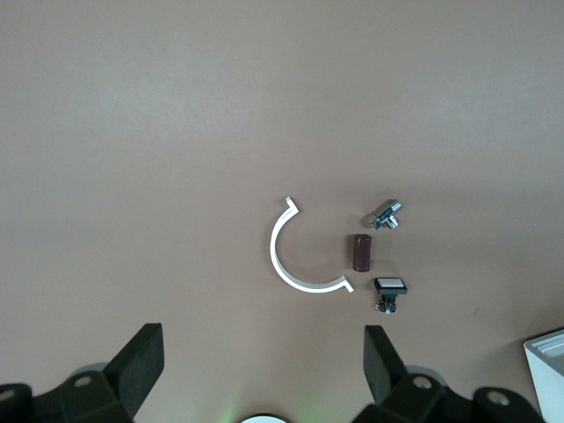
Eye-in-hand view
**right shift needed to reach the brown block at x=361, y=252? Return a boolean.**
True

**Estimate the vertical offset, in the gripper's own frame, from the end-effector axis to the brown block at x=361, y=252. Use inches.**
Down: 1.5 in.

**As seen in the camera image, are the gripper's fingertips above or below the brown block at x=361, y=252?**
Below.

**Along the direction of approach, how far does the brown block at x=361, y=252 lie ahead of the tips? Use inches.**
16.4 in.

